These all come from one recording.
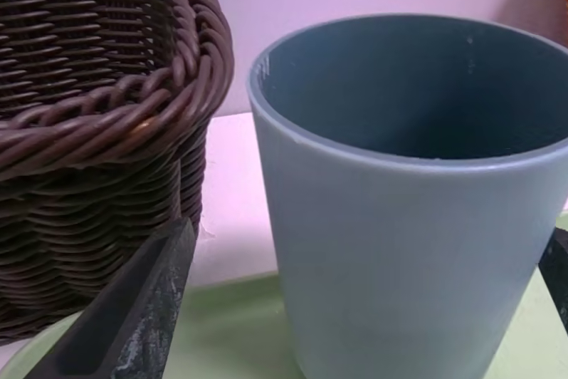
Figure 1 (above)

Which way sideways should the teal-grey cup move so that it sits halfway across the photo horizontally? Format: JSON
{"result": "left"}
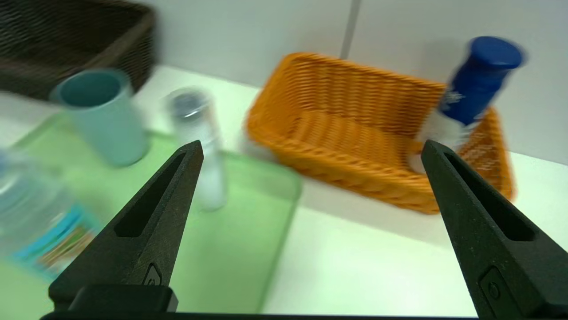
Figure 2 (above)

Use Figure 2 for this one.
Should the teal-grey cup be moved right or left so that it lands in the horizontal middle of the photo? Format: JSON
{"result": "right"}
